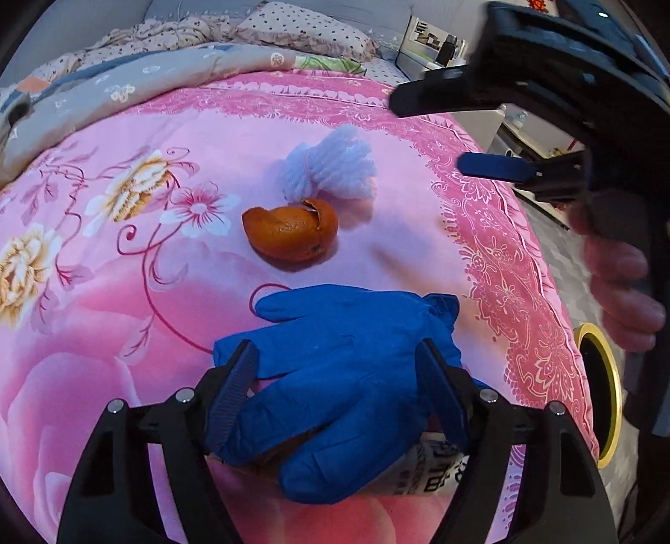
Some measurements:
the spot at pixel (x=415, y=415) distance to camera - 9.2 cm
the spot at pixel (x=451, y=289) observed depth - 18.2 cm
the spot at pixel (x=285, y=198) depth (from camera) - 20.8 cm
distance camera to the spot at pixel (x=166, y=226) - 16.1 cm
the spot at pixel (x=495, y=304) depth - 18.0 cm
